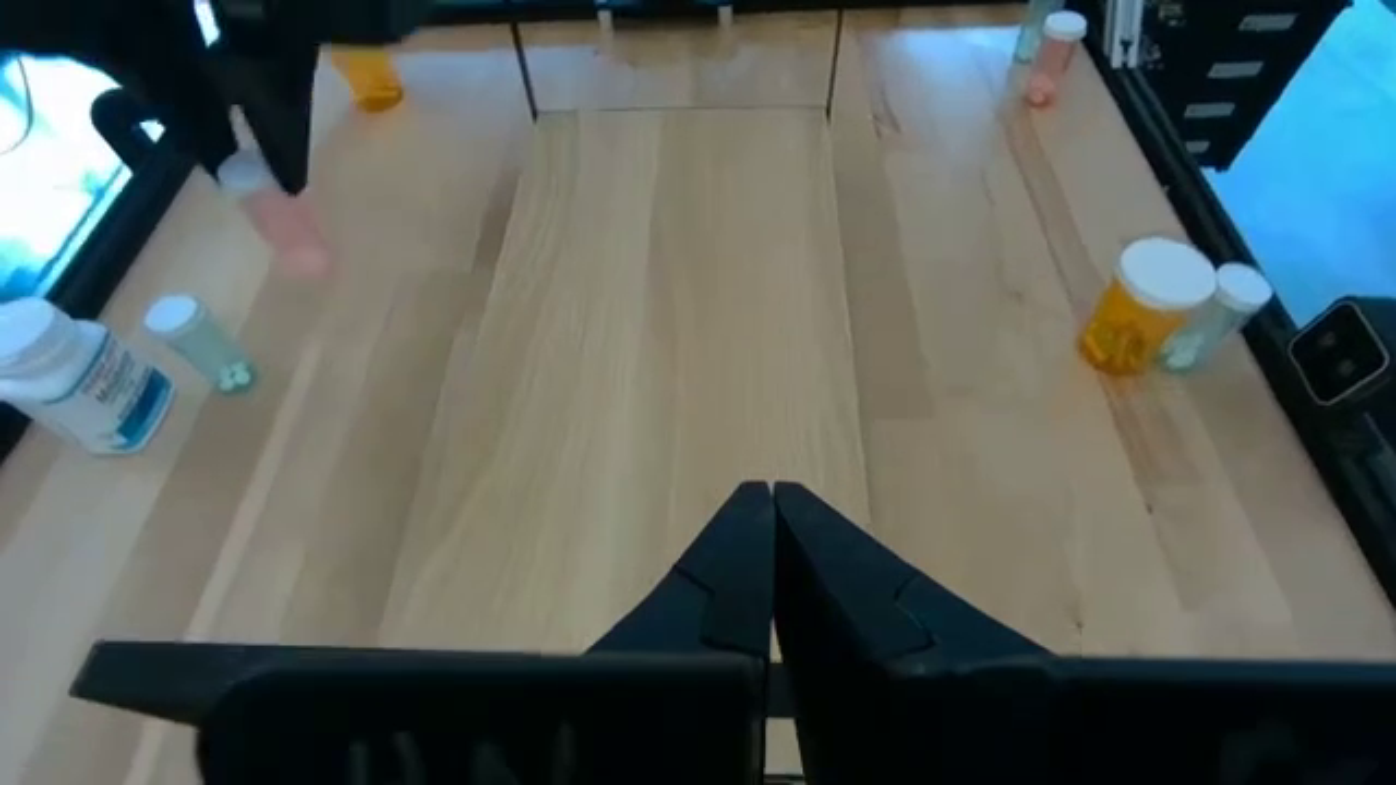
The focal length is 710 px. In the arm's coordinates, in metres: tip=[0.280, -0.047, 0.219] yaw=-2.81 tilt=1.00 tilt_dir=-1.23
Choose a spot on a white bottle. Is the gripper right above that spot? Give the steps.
White bottle: at (90, 391)
Spot straight below the gripper: (737, 783)
Offset right in the image ~ -0.330 m
Offset up in the image ~ 0.171 m
Image right, in the arm's axes = (cos(yaw), sin(yaw)) = (cos(-2.81), sin(-2.81)) = (-0.946, -0.326)
Image up, in the arm's axes = (-sin(yaw), cos(yaw)) = (0.326, -0.946)
Move = offset right * image right + offset up * image up = -0.330 * (-0.946, -0.326) + 0.171 * (0.326, -0.946) = (0.368, -0.054) m
Goal = tip + move = (0.280, -0.047) + (0.368, -0.054) = (0.648, -0.101) m
Distance to move = sqrt(0.368**2 + (-0.054)**2) = 0.372 m
Lined up (within 0.02 m)? 0.372 >= 0.02, so no
